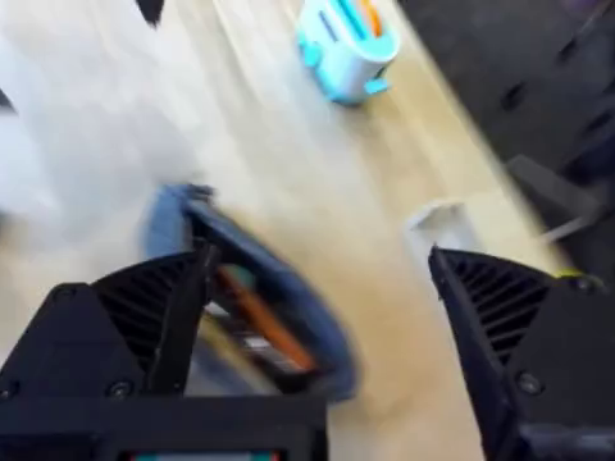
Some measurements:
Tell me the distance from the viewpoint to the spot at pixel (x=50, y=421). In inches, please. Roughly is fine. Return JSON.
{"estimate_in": 4}
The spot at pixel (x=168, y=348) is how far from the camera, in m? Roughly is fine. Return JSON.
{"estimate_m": 0.13}
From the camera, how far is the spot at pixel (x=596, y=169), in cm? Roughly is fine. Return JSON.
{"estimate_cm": 120}
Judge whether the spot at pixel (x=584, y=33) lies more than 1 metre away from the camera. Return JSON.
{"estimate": true}
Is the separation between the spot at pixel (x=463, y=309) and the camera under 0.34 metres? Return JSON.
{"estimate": true}
